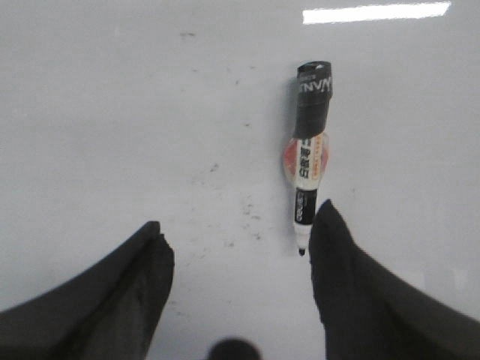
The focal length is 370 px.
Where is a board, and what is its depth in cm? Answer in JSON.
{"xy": [113, 112], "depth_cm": 25.5}
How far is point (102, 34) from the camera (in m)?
0.24
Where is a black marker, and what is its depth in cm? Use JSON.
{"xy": [309, 157], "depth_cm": 22.8}
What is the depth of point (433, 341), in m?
0.06
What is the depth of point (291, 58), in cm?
23.2
